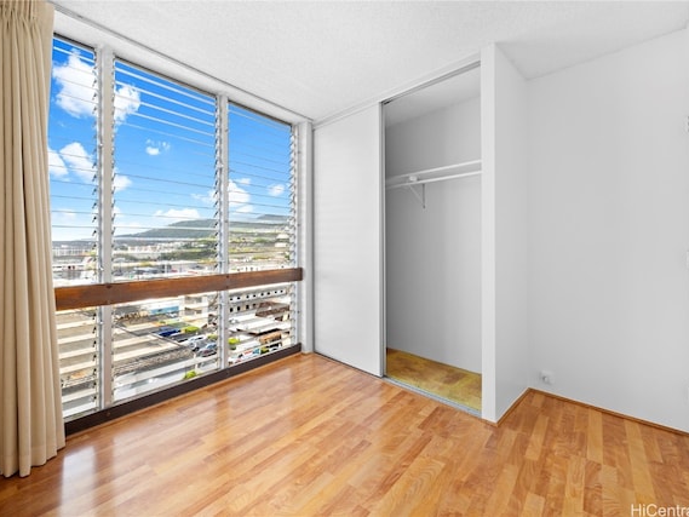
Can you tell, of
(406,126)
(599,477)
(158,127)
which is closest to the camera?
(599,477)

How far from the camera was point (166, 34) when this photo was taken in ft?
6.70

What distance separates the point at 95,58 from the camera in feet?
6.97

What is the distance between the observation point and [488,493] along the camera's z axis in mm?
1530

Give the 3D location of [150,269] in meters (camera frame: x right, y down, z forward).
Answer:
(-1.42, 0.08, 2.38)

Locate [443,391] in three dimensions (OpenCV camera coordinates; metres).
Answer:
(0.80, 1.07, 2.63)

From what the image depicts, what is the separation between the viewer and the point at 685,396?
1991mm

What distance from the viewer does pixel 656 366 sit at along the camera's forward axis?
2087mm

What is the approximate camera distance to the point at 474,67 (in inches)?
90.5

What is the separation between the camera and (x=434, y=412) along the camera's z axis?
229 cm

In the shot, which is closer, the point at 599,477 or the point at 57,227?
the point at 599,477

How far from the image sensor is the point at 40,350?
1.66 metres

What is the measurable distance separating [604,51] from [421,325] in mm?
2594

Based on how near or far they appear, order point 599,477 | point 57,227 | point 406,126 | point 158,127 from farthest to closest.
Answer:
1. point 406,126
2. point 158,127
3. point 57,227
4. point 599,477

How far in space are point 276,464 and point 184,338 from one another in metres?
1.32

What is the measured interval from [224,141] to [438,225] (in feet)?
6.95

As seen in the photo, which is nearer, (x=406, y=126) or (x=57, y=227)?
(x=57, y=227)

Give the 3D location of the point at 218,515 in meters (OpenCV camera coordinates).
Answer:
(-0.54, 1.11, 1.40)

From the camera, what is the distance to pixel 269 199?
318 centimetres

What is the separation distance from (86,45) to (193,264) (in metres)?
1.59

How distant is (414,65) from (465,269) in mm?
1768

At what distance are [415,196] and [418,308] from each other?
1.17 meters
